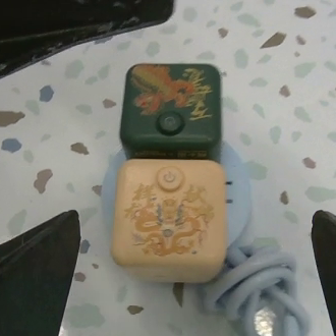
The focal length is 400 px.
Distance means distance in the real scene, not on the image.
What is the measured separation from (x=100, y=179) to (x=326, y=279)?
20.4 cm

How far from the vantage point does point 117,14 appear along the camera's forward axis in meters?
0.102

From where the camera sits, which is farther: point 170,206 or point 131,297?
point 131,297

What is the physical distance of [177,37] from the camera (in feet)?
1.155

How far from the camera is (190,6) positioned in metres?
0.365

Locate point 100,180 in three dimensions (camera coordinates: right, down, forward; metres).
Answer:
(-0.050, 0.009, 0.303)

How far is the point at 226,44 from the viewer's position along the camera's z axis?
13.63 inches

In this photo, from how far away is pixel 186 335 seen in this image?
0.257 meters

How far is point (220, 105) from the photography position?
22.4 cm

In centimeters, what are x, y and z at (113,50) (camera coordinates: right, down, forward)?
(-4.6, -10.1, 35.0)

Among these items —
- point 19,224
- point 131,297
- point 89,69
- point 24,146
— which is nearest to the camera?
point 131,297

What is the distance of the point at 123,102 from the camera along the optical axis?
0.228 m

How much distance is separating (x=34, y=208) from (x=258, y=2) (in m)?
0.264

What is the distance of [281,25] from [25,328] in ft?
1.076

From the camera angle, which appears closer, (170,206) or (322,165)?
(170,206)

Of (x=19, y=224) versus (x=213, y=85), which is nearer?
(x=213, y=85)

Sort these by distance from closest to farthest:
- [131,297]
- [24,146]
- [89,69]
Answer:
[131,297] < [24,146] < [89,69]

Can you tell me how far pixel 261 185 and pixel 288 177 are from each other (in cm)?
2.2

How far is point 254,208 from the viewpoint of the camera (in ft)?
0.943

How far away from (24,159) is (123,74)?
0.105 metres

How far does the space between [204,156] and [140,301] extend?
0.112 metres

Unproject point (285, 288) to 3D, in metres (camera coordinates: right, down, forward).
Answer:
(0.071, 0.073, 0.237)

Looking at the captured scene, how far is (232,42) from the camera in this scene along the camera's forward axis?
0.347m
